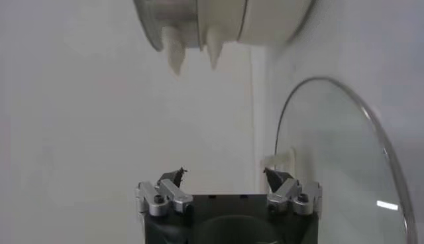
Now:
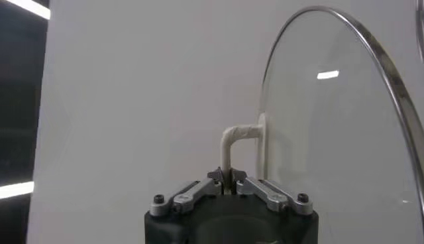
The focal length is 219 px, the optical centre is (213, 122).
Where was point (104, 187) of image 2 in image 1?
out of view
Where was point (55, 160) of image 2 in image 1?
out of view
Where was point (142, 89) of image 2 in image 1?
out of view
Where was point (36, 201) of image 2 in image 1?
out of view
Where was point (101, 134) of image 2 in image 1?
out of view
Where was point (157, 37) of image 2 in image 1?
out of view
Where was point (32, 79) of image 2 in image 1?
out of view
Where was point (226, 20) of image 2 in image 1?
out of view
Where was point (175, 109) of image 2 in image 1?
out of view
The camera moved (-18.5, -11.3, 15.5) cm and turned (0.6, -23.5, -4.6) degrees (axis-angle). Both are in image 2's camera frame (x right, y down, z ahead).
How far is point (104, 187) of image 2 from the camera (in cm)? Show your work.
Match in image 1: out of view, so can't triangulate
Depth ≈ 62.1 cm
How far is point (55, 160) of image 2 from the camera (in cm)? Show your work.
Match in image 1: out of view, so can't triangulate
Depth ≈ 67.7 cm
